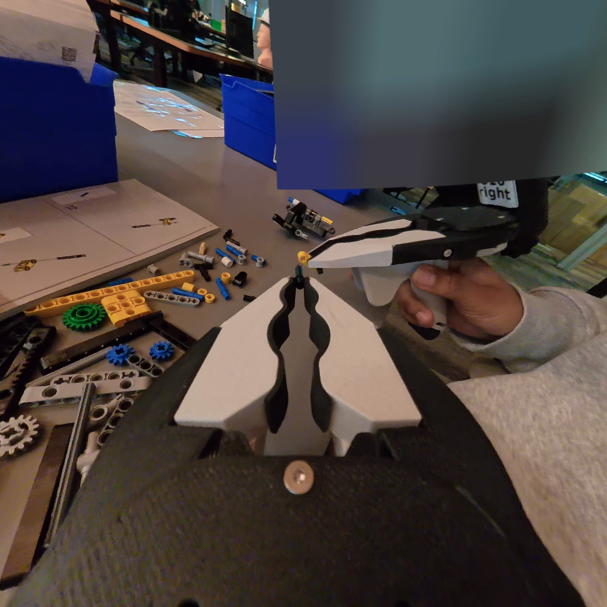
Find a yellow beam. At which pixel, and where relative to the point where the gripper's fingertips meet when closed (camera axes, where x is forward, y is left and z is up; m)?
(108, 291), offset (0.029, 0.139, -0.006)

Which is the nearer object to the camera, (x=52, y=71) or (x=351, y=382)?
(x=351, y=382)

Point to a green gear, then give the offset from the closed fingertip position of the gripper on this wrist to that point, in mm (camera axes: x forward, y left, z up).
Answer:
(83, 316), offset (12, 142, -23)

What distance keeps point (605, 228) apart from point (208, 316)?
4301 millimetres

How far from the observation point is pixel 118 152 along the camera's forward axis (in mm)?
345

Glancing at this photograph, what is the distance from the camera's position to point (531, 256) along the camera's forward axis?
10.452 feet

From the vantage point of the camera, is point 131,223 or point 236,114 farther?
point 236,114

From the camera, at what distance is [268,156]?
0.459m

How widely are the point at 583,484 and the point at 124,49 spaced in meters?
5.858

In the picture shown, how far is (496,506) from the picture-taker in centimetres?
5.0

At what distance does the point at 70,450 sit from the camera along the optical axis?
0.114 meters

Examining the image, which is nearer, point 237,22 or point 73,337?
point 73,337

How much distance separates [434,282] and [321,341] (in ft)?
0.452

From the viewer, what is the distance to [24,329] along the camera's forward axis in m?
0.147

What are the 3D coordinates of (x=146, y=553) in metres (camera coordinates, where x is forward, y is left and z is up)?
(0.041, 0.025, -0.040)

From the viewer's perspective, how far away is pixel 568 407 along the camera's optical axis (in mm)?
164

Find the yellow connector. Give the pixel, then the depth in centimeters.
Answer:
[303,257], 20.5 centimeters

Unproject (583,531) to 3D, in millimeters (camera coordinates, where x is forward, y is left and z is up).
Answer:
(114, -125, -102)

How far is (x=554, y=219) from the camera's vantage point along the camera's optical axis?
134.95 inches

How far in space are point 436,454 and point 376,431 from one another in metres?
0.013
